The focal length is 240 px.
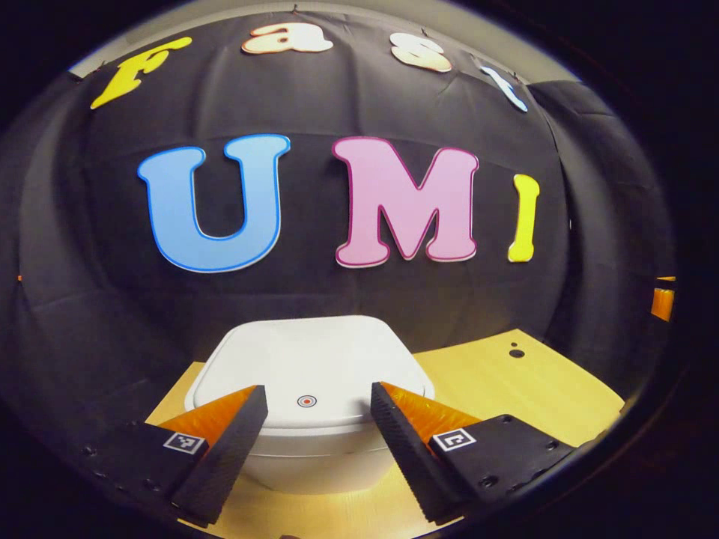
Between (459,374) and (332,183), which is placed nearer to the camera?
(332,183)

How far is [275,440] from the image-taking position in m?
0.126

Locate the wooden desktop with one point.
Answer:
(513, 385)

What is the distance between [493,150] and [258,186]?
599 millimetres

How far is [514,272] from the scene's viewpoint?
64.3 cm

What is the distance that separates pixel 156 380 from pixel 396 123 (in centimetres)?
105.8

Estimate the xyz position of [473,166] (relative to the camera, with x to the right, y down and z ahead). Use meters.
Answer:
(0.290, -0.281, 0.489)

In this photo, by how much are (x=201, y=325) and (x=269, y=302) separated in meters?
0.196

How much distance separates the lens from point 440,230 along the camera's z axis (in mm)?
519

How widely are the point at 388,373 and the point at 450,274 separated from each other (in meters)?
0.437

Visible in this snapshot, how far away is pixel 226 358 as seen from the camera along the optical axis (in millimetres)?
208

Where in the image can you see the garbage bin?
[318, 468]

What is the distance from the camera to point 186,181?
34.9 cm

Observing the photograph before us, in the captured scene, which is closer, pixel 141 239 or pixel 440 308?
pixel 141 239

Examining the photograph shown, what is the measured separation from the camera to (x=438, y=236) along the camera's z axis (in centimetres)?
52.2

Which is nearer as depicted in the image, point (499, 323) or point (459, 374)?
point (459, 374)

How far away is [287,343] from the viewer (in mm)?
251

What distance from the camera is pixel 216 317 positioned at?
1.564 ft

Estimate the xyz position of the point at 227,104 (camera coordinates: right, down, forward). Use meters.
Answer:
(-0.250, -0.400, 0.326)
